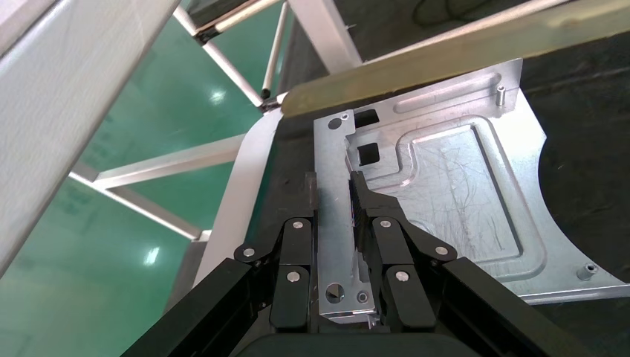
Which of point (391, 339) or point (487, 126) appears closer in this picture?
point (391, 339)

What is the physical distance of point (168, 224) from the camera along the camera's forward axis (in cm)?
85.5

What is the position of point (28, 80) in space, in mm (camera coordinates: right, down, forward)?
(-85, -30, 95)

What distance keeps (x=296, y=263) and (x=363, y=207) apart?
46mm

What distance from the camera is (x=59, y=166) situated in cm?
10.2

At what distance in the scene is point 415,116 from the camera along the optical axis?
0.714 ft

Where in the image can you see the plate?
(454,187)

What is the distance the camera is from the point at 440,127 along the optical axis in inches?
8.23

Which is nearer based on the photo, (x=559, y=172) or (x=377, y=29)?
(x=559, y=172)

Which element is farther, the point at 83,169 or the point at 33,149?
the point at 83,169

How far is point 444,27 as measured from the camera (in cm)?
86.4

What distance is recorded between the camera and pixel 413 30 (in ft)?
3.023

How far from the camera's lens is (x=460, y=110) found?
208 millimetres

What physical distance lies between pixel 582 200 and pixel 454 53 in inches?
5.44

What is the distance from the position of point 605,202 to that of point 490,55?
0.124m

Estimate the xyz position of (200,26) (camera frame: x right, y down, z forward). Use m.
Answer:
(-0.276, -0.375, 0.773)

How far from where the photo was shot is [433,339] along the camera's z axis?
0.225 feet
